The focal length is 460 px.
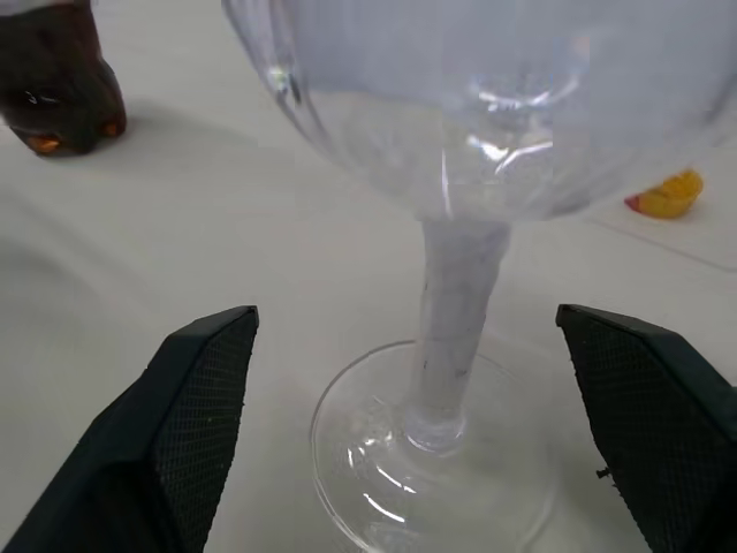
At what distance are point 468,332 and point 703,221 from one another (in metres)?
0.148

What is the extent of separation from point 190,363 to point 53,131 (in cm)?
24.8

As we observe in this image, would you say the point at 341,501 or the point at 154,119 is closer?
the point at 341,501

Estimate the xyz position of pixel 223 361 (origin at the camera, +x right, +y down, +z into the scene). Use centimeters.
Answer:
(-2.4, 1.5, 7.9)

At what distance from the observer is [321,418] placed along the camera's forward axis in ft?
0.440

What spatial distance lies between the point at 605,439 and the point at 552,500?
44 mm

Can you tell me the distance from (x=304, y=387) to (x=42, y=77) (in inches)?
8.62

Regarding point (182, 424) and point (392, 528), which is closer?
point (182, 424)

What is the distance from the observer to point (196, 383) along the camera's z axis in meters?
0.067

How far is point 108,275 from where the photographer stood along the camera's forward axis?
0.619 ft

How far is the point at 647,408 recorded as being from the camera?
0.232 feet

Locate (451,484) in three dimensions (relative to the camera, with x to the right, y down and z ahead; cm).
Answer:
(2.4, 5.6, 12.2)

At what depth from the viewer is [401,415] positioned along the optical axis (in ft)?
0.441

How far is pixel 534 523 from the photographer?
11.3 cm

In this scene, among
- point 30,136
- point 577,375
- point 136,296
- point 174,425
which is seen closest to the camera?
point 174,425

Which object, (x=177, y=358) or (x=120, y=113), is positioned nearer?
(x=177, y=358)

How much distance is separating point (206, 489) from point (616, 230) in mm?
191

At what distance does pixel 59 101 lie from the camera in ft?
0.785

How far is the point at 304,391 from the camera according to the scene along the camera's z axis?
13.9cm

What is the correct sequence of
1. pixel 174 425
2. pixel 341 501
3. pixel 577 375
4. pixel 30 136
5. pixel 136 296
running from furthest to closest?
pixel 30 136
pixel 136 296
pixel 341 501
pixel 577 375
pixel 174 425

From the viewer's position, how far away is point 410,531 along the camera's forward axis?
0.374ft

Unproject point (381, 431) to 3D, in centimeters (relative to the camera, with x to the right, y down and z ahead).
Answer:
(0.6, 4.5, 13.2)
